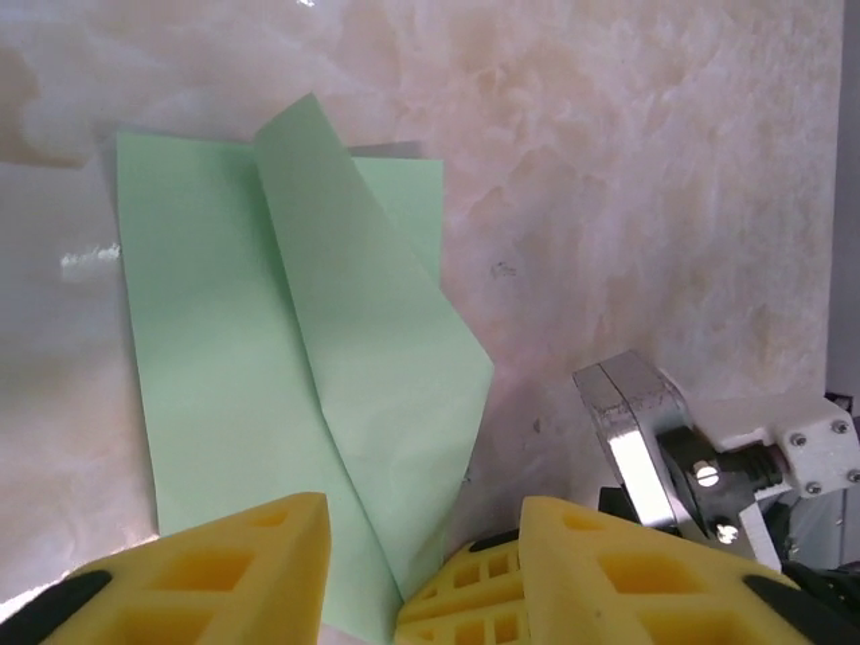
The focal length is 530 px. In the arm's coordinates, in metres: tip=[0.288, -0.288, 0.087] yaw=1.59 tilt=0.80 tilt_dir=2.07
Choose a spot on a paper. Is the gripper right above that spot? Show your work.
Paper: at (239, 433)
Going straight down, the gripper lands at: (252, 426)
Gap right in the picture ≈ -0.003 m
Gap up in the picture ≈ -0.001 m
Picture right, in the arm's axes = (cos(yaw), sin(yaw)) = (cos(1.59), sin(1.59)) = (-0.019, 1.000)
Picture up, in the arm's axes = (-sin(yaw), cos(yaw)) = (-1.000, -0.019)
Move = gap right × picture right + gap up × picture up = -0.003 × (-0.019, 1.000) + (-0.001) × (-1.000, -0.019) = (0.001, -0.003) m
New position = tip + move = (0.288, -0.288) + (0.001, -0.003) = (0.289, -0.291) m
Distance to move = √(0.001² + (-0.003)²) = 0.003 m
Lined up (within 0.02 m)? 0.003 < 0.02, so yes
